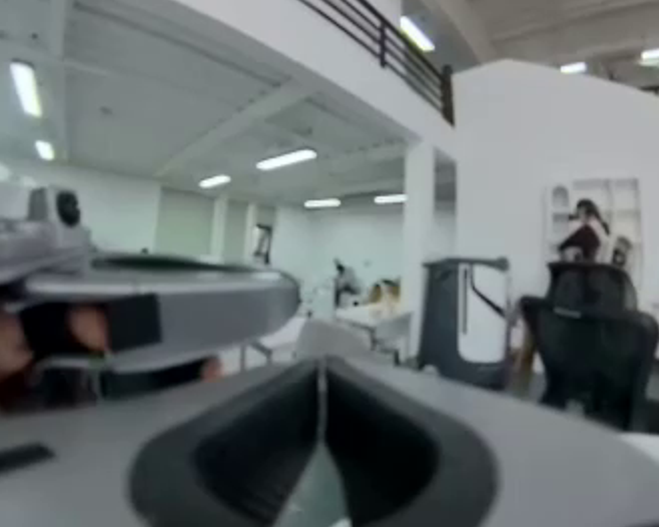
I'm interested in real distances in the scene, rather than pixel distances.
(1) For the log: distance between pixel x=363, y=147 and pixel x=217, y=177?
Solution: 3.1 meters
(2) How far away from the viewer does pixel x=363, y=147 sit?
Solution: 4.1 meters
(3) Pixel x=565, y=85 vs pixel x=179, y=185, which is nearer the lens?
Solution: pixel x=565, y=85
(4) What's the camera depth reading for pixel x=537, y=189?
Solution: 2.8 meters
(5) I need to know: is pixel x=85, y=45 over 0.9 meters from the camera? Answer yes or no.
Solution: yes
